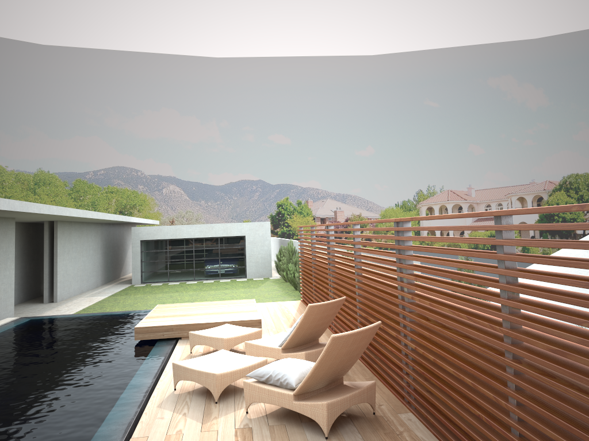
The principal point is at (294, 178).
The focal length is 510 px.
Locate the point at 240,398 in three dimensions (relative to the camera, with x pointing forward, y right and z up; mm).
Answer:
(5132, -543, -2228)

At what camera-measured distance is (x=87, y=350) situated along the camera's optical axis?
7.62 m

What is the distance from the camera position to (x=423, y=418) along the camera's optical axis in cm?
434

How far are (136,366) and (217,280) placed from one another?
1872 cm

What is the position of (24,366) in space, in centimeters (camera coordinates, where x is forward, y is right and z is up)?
(683, -363, -253)

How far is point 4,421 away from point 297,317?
18.4 ft

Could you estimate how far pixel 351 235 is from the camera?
260 inches

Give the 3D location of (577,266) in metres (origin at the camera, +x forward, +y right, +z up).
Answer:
(2.29, 1.28, -0.40)

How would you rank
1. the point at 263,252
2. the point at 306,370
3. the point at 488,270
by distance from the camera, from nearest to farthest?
the point at 488,270, the point at 306,370, the point at 263,252

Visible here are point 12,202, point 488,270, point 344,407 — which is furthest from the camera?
point 12,202

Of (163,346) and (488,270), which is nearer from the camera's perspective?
(488,270)

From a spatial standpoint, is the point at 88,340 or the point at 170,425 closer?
the point at 170,425

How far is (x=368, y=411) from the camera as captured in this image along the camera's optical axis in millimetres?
4619

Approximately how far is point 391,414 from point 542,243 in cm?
268

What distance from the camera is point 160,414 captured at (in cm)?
477

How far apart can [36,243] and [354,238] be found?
17967 mm

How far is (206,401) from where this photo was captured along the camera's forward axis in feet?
16.7

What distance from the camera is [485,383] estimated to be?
3317 mm

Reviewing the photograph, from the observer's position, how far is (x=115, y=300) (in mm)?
18682

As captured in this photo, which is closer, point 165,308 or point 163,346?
point 163,346

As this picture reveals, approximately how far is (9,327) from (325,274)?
21.1 ft

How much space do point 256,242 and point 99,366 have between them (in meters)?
18.9

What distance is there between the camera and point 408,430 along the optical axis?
163 inches
